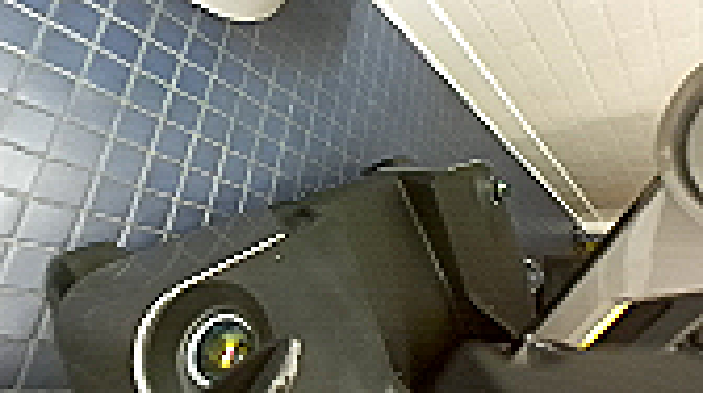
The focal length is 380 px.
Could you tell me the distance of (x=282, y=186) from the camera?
644 millimetres

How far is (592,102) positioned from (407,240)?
95.3cm

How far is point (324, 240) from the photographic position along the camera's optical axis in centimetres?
39.5

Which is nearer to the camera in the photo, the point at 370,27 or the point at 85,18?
the point at 85,18

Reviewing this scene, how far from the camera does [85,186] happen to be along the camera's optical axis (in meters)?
0.458

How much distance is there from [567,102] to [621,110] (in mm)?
166

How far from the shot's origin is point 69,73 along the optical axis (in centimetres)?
45.3

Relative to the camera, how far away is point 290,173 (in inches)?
25.95

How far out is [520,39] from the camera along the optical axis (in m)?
0.953

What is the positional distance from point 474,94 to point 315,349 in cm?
106.1

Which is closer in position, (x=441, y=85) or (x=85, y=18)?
(x=85, y=18)

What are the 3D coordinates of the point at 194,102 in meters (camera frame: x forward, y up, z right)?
(0.556, 0.155, -0.225)

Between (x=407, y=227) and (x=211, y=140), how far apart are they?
32.7 centimetres

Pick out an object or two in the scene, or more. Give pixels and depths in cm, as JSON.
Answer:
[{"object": "blue tiled floor", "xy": [127, 135], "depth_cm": 49.4}]

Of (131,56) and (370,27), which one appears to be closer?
(131,56)

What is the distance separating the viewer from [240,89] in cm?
60.8

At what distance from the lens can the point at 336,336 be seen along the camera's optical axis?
37.8 centimetres

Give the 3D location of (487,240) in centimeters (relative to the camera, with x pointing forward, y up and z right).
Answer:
(63.6, -5.8, 24.2)
